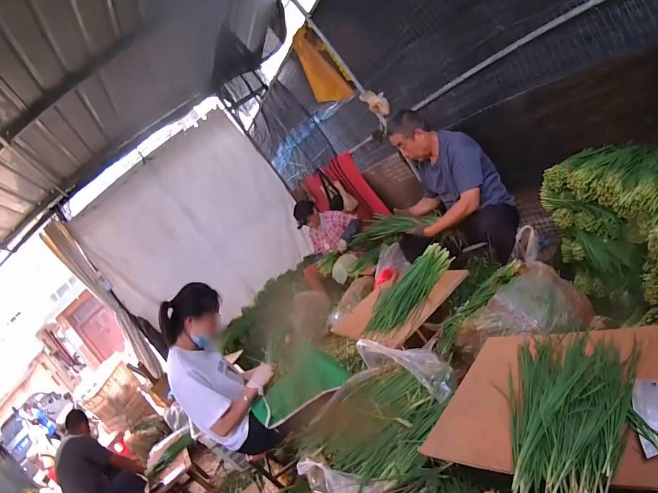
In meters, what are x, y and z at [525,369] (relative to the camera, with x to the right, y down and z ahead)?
(0.456, 0.281, 0.769)

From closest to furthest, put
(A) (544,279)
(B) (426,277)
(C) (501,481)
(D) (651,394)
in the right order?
1. (D) (651,394)
2. (C) (501,481)
3. (A) (544,279)
4. (B) (426,277)

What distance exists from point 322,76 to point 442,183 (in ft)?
3.551

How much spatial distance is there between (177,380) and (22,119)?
7.495 feet

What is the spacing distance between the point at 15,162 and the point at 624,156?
150.93 inches

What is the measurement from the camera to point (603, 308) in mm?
1148

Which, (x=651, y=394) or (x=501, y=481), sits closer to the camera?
(x=651, y=394)

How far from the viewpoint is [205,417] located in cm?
123.4

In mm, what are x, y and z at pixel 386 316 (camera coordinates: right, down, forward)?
(221, 268, 1433)

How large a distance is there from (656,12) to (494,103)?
3.047 ft

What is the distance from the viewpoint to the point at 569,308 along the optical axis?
1.101 meters

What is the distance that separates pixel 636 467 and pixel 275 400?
4.148ft

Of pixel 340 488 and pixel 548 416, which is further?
pixel 340 488

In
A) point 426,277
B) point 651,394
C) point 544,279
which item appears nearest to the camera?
point 651,394

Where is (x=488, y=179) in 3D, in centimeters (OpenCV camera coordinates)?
(74.7, -32.7, 167.9)

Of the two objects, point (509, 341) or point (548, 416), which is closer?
point (548, 416)

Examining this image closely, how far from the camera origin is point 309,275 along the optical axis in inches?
128.77

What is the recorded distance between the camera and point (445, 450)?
0.729 m

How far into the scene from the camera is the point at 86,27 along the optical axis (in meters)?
1.747

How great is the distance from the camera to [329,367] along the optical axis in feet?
4.716

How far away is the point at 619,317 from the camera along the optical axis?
1.070m

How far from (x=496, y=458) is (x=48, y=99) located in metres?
3.151

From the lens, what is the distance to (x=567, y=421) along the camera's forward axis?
542 mm
